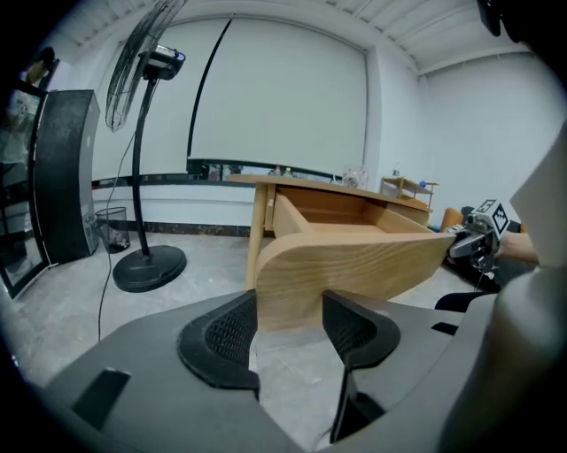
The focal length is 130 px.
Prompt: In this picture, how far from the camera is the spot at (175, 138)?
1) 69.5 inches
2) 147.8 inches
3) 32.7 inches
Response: 3) 32.7 inches

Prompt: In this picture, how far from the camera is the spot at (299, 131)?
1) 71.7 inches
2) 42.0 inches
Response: 2) 42.0 inches

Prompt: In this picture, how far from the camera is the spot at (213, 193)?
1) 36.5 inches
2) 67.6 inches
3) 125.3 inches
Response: 1) 36.5 inches

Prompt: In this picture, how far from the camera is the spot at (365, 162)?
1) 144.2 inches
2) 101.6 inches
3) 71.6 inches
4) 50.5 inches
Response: 4) 50.5 inches

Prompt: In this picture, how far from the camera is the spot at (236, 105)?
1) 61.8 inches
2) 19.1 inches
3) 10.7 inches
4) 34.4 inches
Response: 4) 34.4 inches

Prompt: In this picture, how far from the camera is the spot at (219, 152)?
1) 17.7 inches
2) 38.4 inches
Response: 2) 38.4 inches

